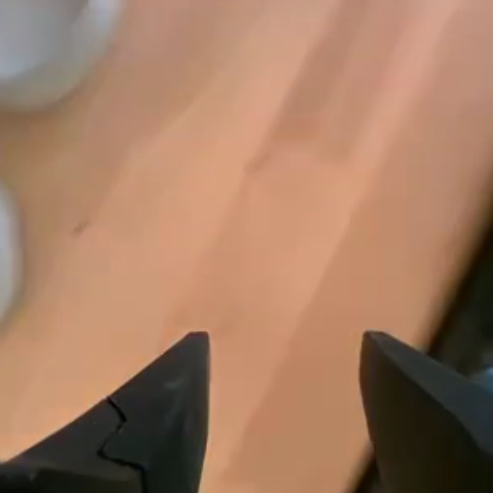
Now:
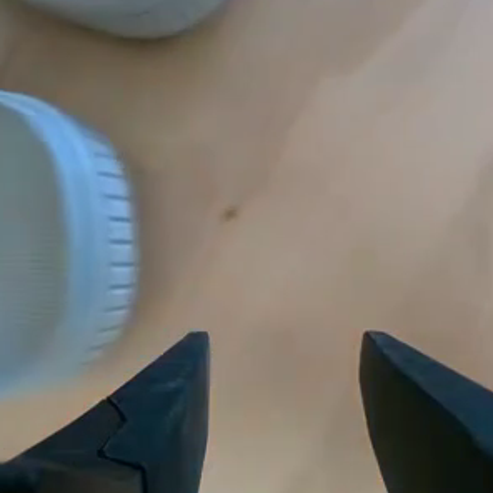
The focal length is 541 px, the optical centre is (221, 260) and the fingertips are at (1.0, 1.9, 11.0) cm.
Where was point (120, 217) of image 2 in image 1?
[8, 236]
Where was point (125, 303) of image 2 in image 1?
[7, 297]
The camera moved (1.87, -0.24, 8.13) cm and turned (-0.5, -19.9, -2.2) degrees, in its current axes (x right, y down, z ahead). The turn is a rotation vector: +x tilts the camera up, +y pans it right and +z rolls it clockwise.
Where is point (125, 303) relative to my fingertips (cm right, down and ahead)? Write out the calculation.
In image 1: (7, 297)
Lens distortion: small
Without the rotation = (7, 297) rotated by (0.5, 19.9, 2.2) degrees = (204, 286)
Shift in x = 204 - 125 = 79 px
Pixels from centre = 204 - 221 = -17 px
Depth = (focal length * move right - pixels from centre * move ahead) / shift = (541 * 1.87 - (-17) * 8.13) / 79 = (1011.67 - (-138.21)) / 79 = 1149.88 / 79 = 14.6 cm
Right of the camera = (x - centre x) * depth / focal length = (125 - 221) * 14.6 / 541 = -2.6 cm
Down from the camera = (y - centre y) * depth / focal length = (303 - 260) * 14.6 / 541 = 1.2 cm
From the fingertips = (right, down, depth) - fingertips = (-2.6, 1.2, 14.6) - (1.0, 1.9, 11.0) = (-3.6, -0.7, 3.6) cm
Would closing now pinch that exact spot? no
